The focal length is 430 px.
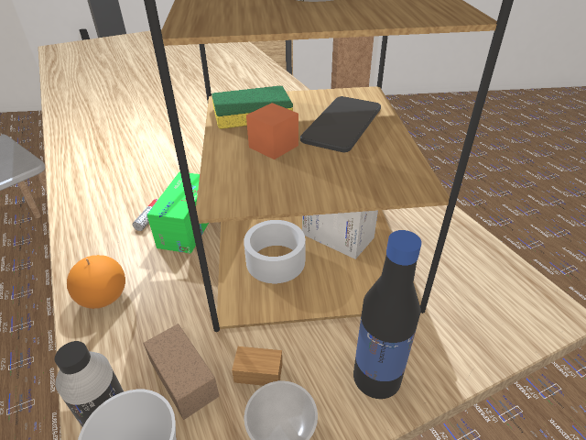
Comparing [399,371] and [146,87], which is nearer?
[399,371]

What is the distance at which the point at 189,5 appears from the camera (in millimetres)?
440

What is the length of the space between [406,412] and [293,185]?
30.0 cm

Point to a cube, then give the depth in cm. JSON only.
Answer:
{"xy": [273, 130], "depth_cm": 54.7}

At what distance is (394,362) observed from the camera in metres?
0.474

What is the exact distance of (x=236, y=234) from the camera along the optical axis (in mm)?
751

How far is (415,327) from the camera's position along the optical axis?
45.1 cm

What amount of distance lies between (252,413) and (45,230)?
200.1 cm

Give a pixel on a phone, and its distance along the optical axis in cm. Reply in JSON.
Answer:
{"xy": [341, 124], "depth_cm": 63.0}

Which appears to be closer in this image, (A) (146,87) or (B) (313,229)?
(B) (313,229)

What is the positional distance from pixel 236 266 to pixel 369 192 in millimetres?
274

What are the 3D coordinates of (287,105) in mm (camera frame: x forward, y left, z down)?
(641, 7, -169)

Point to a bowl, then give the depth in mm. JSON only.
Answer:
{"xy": [280, 412], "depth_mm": 508}

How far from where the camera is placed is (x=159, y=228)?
700 millimetres

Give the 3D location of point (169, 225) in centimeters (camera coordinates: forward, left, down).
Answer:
(69.1, 19.6, 0.9)

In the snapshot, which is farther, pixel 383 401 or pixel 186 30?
pixel 383 401

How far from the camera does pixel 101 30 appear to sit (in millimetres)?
1725

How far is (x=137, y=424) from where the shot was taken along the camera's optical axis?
46.9 centimetres

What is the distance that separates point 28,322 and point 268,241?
4.715 feet

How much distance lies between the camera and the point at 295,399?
515 millimetres
